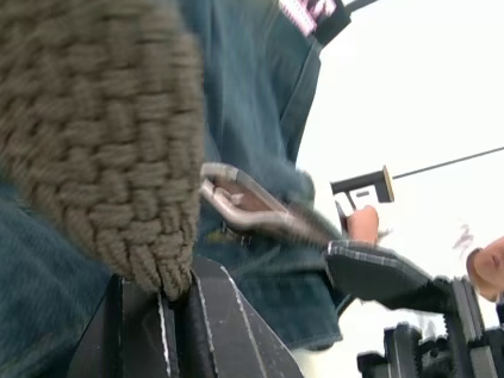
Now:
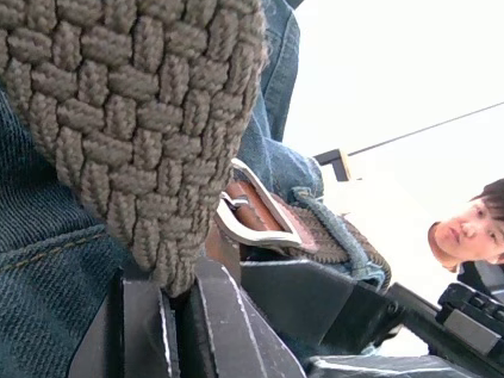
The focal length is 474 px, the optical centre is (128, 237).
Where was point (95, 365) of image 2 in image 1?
on the gripper
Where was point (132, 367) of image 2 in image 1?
on the gripper
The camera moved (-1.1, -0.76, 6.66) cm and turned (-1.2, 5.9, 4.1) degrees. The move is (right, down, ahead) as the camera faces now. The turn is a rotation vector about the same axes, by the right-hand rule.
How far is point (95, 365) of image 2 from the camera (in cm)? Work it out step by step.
Match in image 1: it moves with the camera, so can't triangulate
Estimated depth ≈ 6.7 cm
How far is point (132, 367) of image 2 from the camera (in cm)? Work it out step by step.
Match in image 1: it moves with the camera, so can't triangulate
Estimated depth ≈ 6.4 cm
